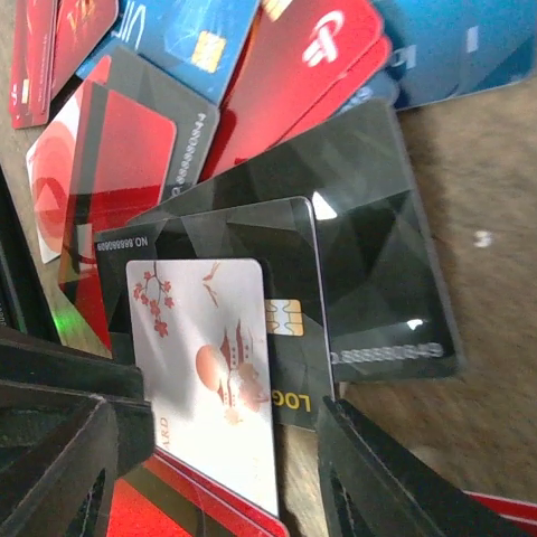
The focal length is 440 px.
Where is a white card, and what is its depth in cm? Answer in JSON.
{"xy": [196, 308], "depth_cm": 12.0}
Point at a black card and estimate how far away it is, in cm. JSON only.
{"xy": [273, 232], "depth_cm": 10.1}
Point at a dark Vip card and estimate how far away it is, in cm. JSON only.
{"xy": [389, 319], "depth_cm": 8.7}
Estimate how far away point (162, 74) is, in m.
0.122
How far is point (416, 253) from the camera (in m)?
0.083
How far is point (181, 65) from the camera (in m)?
0.119
